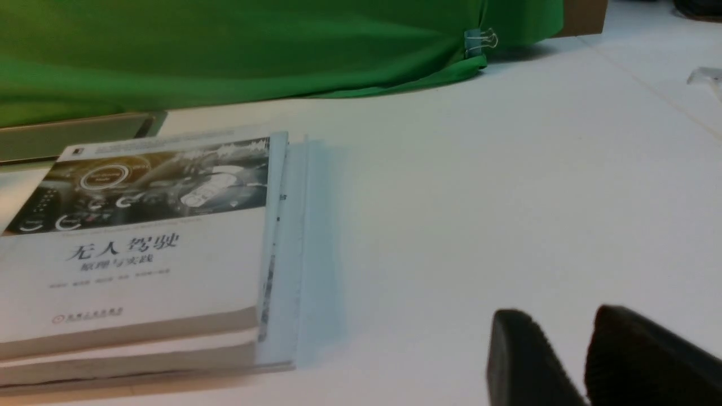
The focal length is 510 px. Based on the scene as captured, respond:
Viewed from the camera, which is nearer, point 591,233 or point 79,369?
point 79,369

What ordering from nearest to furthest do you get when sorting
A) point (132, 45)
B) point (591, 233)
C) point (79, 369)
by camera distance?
point (79, 369) → point (591, 233) → point (132, 45)

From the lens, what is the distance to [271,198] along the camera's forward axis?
11.53 inches

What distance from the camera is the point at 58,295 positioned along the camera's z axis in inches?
9.24

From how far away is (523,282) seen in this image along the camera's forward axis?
10.24 inches

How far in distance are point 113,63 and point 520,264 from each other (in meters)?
0.41

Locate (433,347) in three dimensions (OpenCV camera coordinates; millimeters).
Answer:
(28, 62, 234)

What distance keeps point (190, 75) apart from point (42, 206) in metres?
0.22

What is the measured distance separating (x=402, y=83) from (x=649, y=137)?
214 mm

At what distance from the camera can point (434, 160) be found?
36.7cm

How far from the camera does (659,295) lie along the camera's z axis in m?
0.24

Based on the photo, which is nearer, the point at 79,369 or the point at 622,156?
the point at 79,369

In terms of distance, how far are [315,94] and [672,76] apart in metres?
0.31

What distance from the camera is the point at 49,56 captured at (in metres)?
0.46

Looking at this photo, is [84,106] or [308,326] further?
[84,106]

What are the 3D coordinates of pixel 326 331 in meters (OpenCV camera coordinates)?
(-0.022, 0.058, 0.247)

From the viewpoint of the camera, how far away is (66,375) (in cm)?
21.9

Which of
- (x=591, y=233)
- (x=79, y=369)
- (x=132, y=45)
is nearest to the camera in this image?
(x=79, y=369)

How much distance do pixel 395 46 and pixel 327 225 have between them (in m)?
0.22

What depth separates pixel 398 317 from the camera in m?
0.25

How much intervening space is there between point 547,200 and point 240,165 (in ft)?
0.63

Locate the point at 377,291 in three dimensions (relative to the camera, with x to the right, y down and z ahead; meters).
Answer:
(0.003, 0.041, 0.266)

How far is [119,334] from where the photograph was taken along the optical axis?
0.702ft
